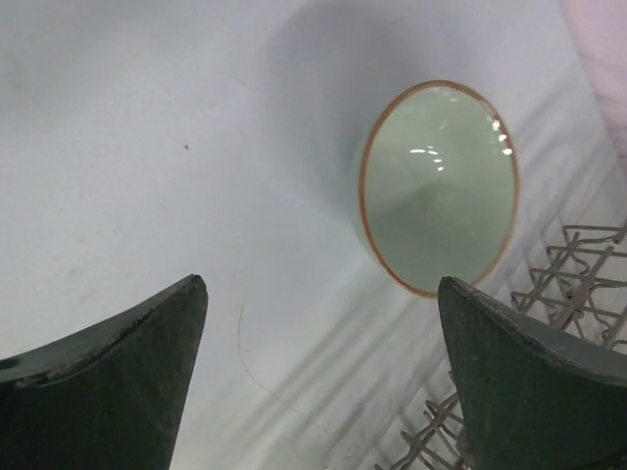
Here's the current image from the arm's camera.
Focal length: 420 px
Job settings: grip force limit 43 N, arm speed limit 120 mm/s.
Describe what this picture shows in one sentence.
A pale green bowl with a brown rim sits on a white surface next to a wire rack, with two dark gripper fingers reaching in from the bottom of the view.
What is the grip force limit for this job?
The grip force limit is 43 N.
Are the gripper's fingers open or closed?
The gripper's fingers are open.
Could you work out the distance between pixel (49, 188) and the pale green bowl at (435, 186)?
22.2 centimeters.
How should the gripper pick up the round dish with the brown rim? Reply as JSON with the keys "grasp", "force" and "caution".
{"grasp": "pinch the rim with one finger inside and one outside", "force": "gentle but firm", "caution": "the glossy surface may be slippery, so lift slowly and keep clear of the wire rack"}
